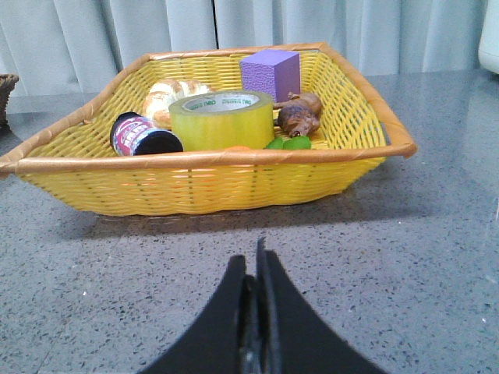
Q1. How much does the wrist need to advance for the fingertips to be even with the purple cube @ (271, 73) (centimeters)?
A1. Roughly 41.2 centimeters

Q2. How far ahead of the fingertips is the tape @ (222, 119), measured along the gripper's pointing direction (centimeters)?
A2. Roughly 25.8 centimeters

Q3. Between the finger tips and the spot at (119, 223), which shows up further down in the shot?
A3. The finger tips

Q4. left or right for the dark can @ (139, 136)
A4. Left

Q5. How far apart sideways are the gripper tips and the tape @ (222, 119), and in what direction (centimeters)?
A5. 2.8 centimeters to the left

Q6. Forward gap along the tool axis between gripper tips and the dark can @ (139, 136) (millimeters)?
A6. Roughly 229 millimeters

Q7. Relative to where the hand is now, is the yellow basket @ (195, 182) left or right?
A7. Left

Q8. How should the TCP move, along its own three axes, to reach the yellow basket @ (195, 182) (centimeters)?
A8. 4.0 centimeters to the left; 2.6 centimeters down; 15.1 centimeters forward

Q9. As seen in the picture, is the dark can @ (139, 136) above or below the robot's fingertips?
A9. Above

